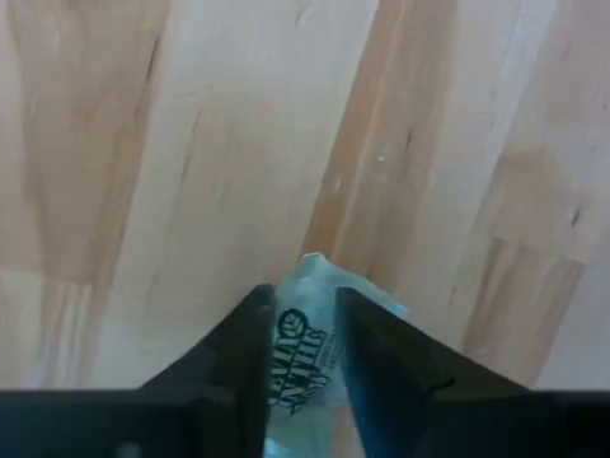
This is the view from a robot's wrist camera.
| the point at (417, 341) depth (from camera) | 76 mm |
| depth separation the point at (205, 222) to the point at (575, 339) | 31 mm |
| the point at (182, 248) depth value | 87 mm |
| depth reading for the point at (155, 346) | 91 mm |
